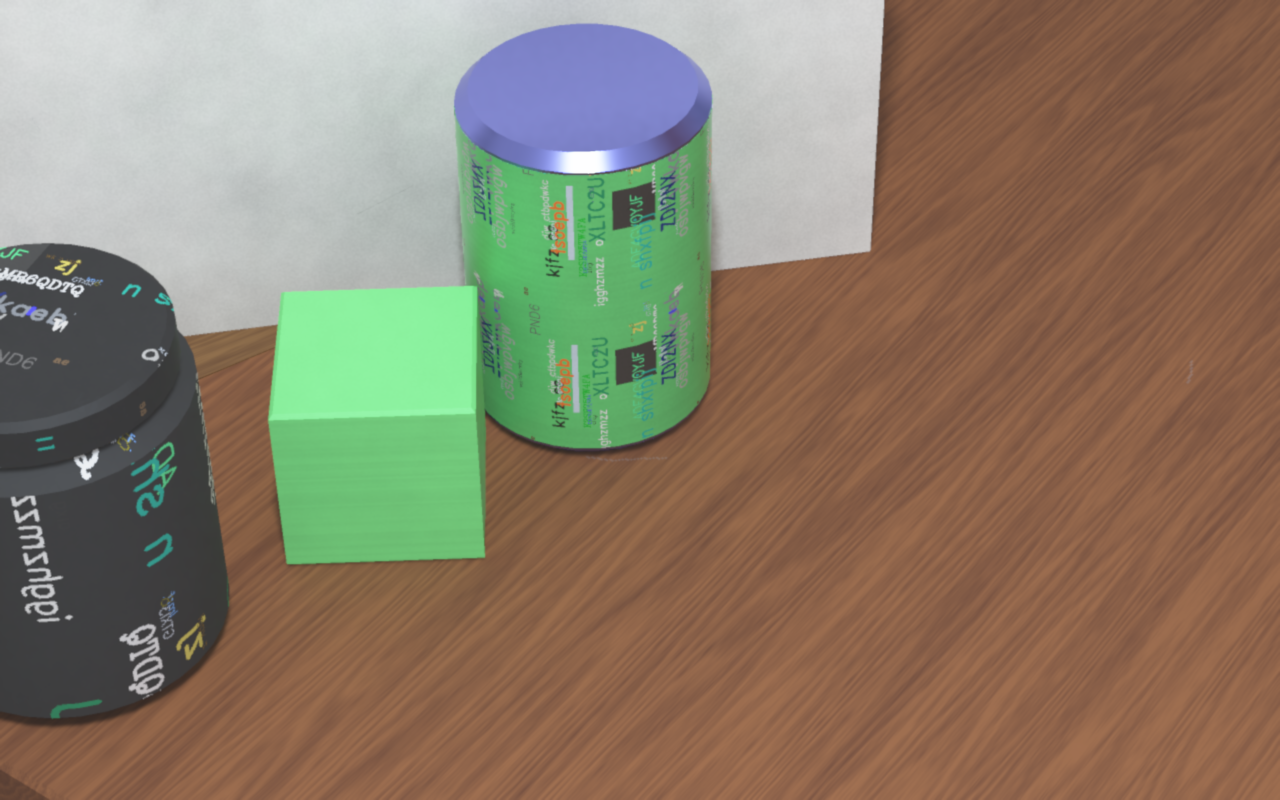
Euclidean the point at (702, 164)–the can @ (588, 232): 4.0 cm
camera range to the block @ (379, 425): 75.1 cm
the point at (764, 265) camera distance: 89.1 cm
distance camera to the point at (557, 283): 77.6 cm
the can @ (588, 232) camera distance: 76.3 cm
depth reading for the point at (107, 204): 82.8 cm
